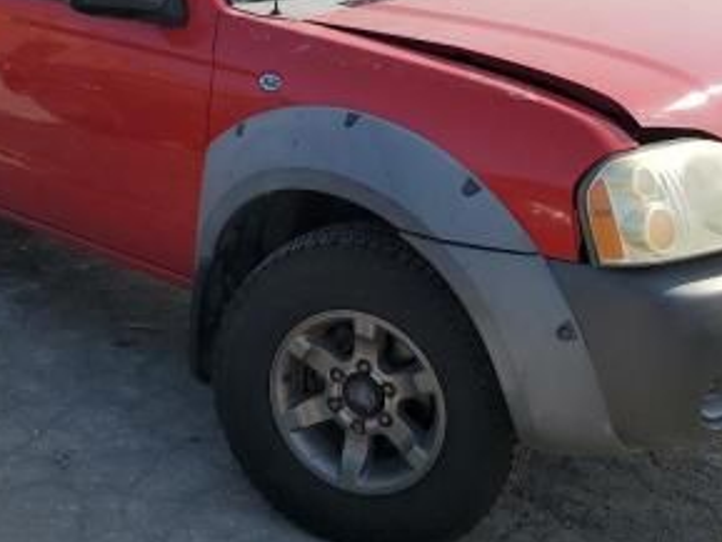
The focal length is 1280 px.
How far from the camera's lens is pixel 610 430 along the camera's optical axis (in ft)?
9.36

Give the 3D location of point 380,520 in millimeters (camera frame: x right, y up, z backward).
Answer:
(48, -606, -3209)

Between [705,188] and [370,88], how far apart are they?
0.80 meters

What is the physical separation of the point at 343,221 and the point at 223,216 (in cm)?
32

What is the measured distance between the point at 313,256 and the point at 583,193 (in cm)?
73

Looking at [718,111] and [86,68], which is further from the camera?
[86,68]

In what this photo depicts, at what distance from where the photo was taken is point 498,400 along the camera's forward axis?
296 centimetres

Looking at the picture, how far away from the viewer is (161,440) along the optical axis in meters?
3.89

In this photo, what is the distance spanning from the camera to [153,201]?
3652 millimetres

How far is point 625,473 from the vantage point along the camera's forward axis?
3.77 m

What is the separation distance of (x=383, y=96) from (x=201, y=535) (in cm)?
124

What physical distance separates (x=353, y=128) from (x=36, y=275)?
2.57 m

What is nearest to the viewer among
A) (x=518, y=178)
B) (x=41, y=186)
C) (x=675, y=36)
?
(x=518, y=178)

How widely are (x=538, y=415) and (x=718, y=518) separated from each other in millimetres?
955

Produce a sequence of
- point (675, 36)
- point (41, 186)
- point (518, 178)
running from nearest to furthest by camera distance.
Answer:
point (518, 178) → point (675, 36) → point (41, 186)

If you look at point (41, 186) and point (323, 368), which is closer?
point (323, 368)

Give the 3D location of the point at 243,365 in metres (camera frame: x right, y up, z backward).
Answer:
(-0.30, -0.24, -3.31)

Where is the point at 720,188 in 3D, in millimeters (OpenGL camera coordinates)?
(790, 183, -2834)

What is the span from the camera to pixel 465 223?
2.86 metres

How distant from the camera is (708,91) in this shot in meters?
2.97

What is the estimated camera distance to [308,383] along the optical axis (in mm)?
3321

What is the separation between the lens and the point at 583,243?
9.05 feet

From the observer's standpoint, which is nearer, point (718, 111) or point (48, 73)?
point (718, 111)
